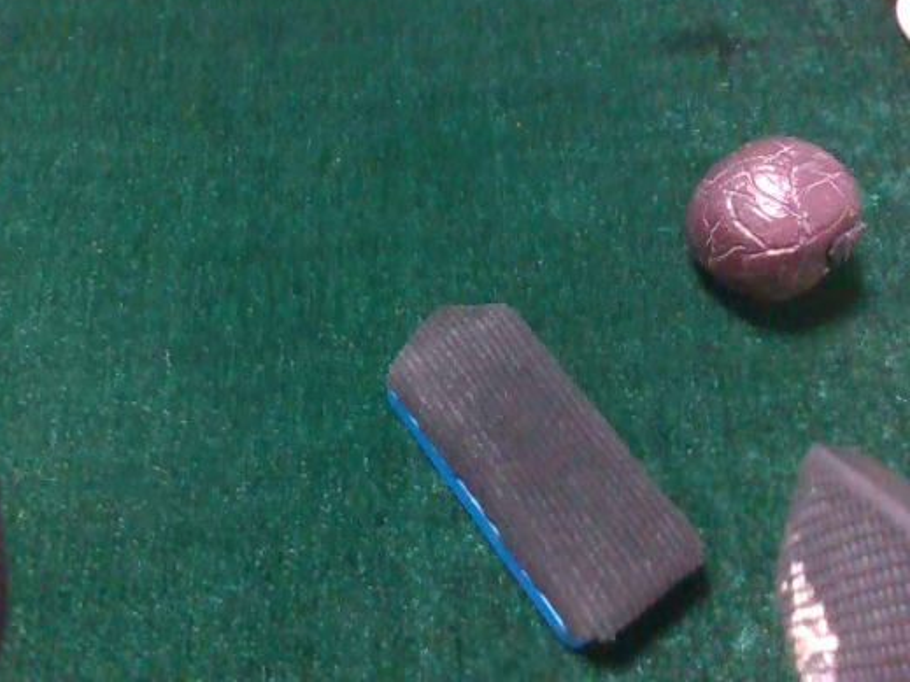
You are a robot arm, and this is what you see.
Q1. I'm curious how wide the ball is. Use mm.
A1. 59

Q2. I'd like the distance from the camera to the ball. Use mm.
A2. 377

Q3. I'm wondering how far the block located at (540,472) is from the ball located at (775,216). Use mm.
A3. 127

